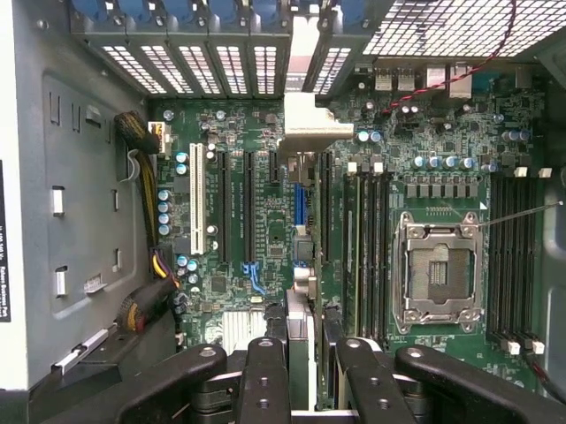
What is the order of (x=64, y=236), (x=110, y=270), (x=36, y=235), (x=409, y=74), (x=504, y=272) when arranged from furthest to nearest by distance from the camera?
1. (x=504, y=272)
2. (x=409, y=74)
3. (x=110, y=270)
4. (x=64, y=236)
5. (x=36, y=235)

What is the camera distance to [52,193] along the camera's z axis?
0.516ft

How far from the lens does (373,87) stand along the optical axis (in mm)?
279

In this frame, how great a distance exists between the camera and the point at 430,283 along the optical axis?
0.288 metres

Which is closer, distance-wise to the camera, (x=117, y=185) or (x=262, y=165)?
(x=117, y=185)

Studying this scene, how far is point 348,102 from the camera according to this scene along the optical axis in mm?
283

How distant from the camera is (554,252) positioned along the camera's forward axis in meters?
0.285

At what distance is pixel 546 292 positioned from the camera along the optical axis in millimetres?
291

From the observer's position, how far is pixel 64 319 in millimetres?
165

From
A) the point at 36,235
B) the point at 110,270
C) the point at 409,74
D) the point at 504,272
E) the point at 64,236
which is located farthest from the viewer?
the point at 504,272

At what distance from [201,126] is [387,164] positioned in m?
0.149

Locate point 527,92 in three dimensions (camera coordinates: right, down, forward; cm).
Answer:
(20.5, -10.4, 28.7)

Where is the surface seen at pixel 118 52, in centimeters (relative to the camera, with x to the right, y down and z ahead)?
(-9.0, -9.1, 19.0)

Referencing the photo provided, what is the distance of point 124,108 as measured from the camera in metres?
0.234

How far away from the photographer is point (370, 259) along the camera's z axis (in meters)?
0.285

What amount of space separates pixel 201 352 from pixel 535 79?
1.065 feet

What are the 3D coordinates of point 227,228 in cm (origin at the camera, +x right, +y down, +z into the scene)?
(-4.4, 1.0, 28.0)

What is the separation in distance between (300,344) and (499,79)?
27.8 cm

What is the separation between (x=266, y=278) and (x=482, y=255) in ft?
0.599

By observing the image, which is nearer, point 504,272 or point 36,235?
point 36,235

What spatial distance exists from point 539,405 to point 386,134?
23.7 cm
